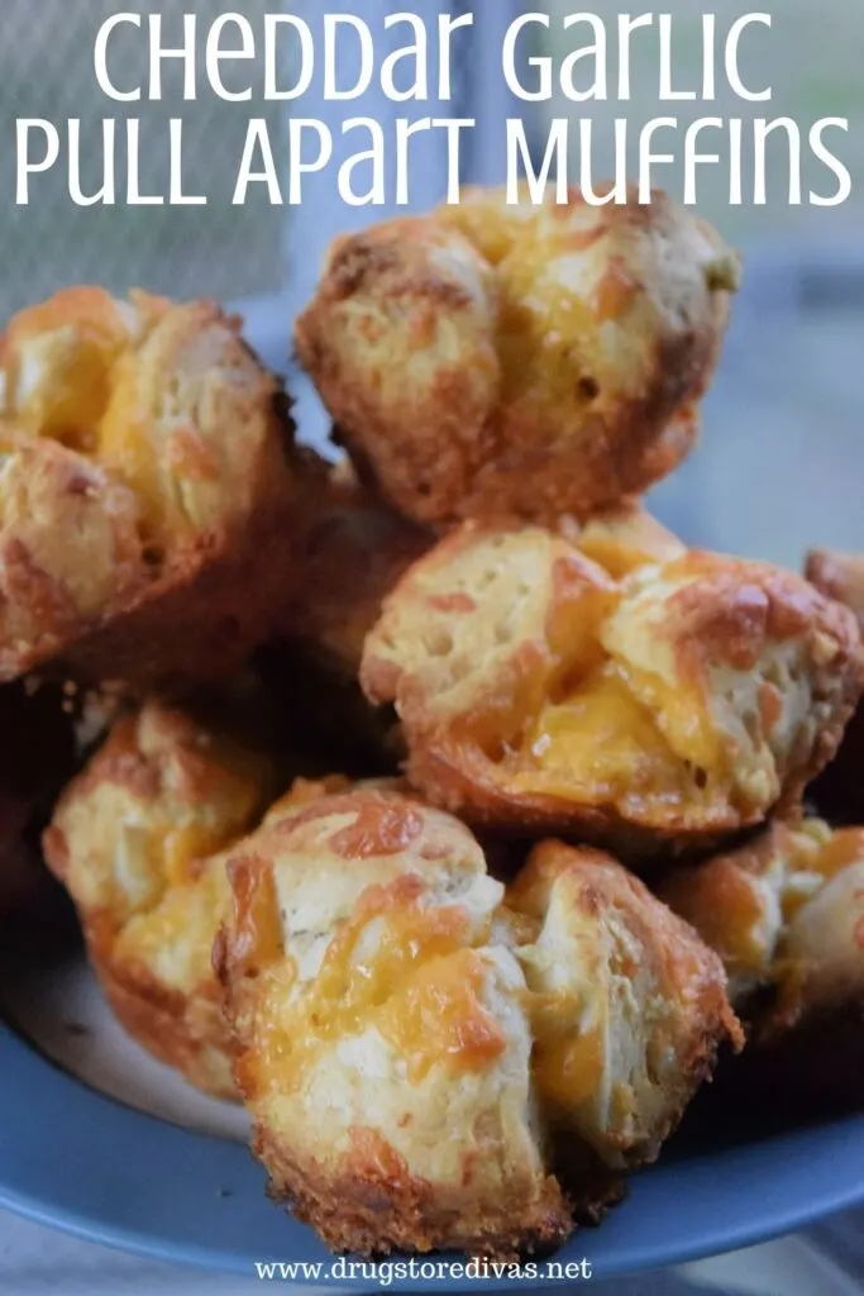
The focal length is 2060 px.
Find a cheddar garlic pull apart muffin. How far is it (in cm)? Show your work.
Location: (449, 1028)
Endpoints: (220, 938), (679, 1110)
Apparent span = sqrt((679 - 220)**2 + (1110 - 938)**2) = 490 px
Physical span ~ 6.8 cm
Distance from the camera = focal length * physical span / apparent span = 2060 * 6.8 / 490 = 28.6 cm
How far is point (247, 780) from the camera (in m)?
0.365
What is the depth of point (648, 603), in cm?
32.9
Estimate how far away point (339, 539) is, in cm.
36.4
